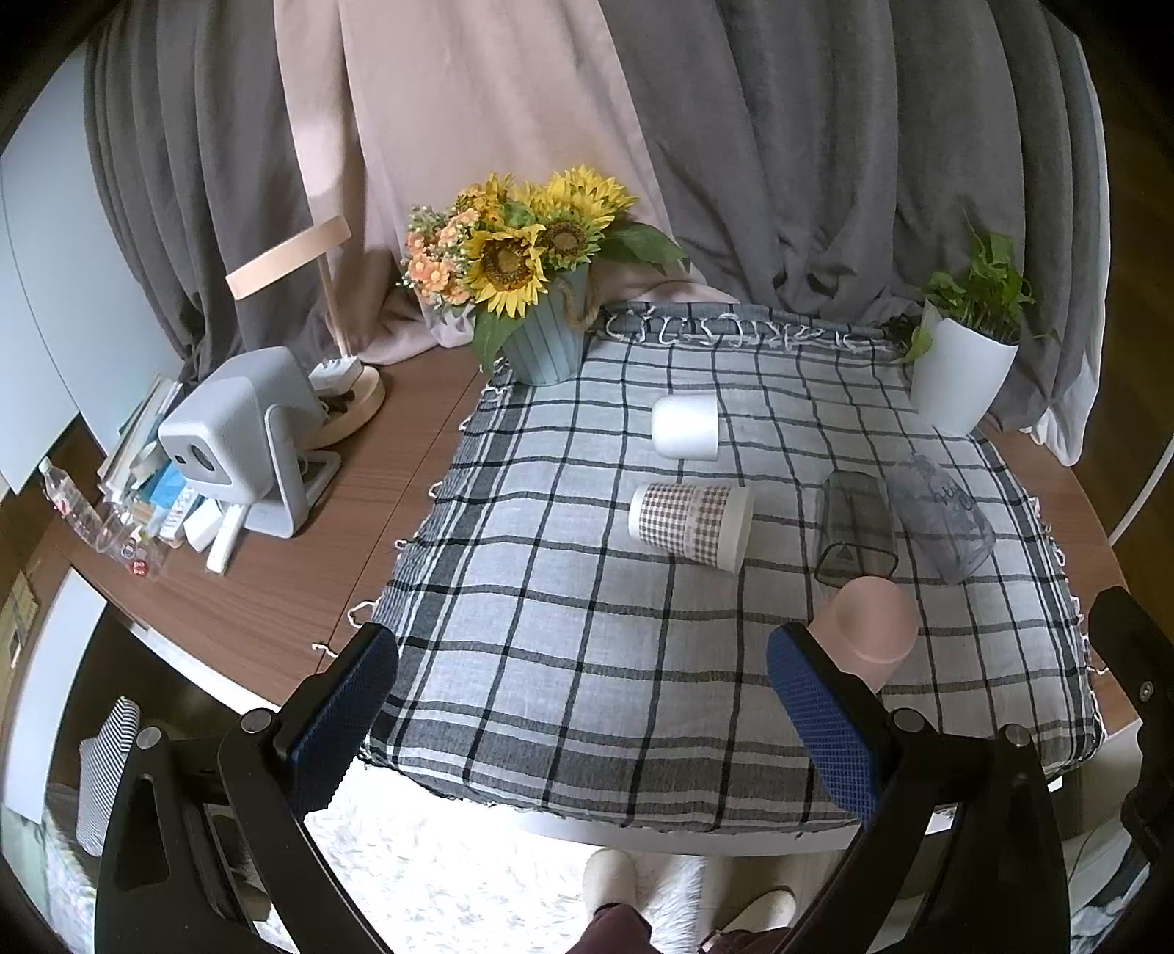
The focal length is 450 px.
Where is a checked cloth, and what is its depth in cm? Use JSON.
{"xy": [580, 671], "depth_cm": 32.0}
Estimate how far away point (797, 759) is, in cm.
24.7
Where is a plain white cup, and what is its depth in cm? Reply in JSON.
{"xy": [682, 419], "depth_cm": 41.9}
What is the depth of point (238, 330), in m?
0.729
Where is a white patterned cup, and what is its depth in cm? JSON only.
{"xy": [695, 521], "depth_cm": 33.5}
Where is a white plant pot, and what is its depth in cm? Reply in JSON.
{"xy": [960, 376], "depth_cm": 38.4}
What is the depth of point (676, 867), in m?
0.725
